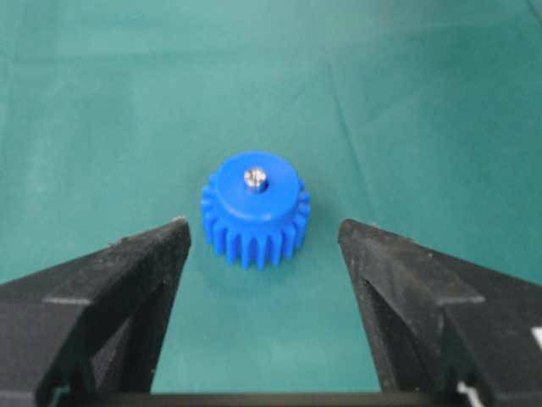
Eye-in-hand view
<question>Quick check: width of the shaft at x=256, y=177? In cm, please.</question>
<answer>1.3 cm</answer>
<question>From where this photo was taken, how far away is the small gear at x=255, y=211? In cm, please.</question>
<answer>30.1 cm</answer>
